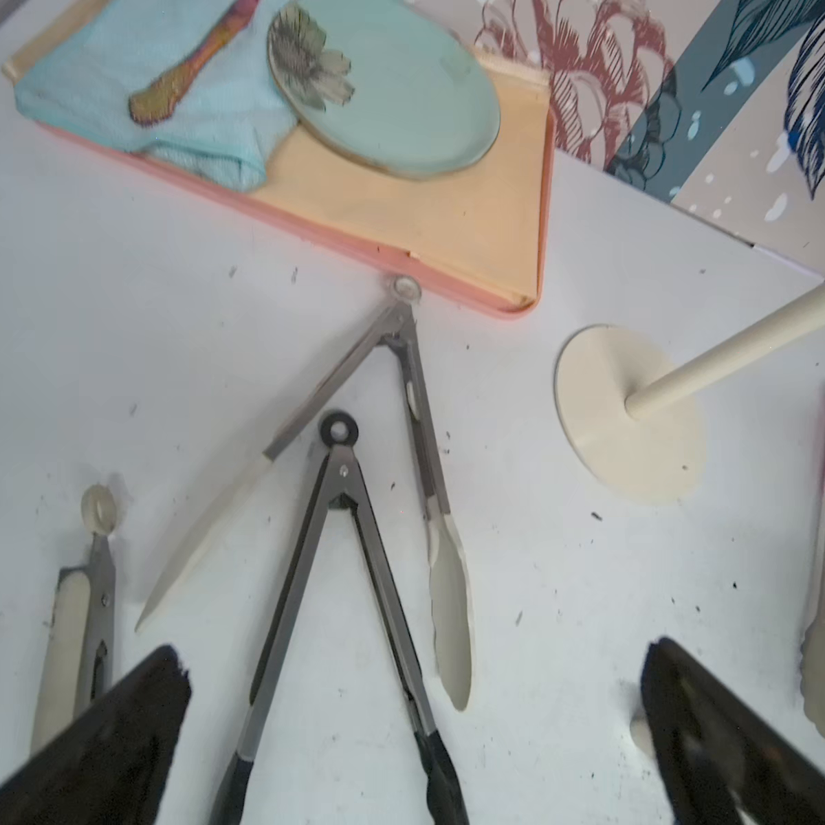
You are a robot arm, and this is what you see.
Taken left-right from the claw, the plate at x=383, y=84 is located 1.9 centimeters to the left.
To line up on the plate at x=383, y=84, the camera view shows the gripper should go up.
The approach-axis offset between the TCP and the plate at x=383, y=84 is 41.0 centimeters.
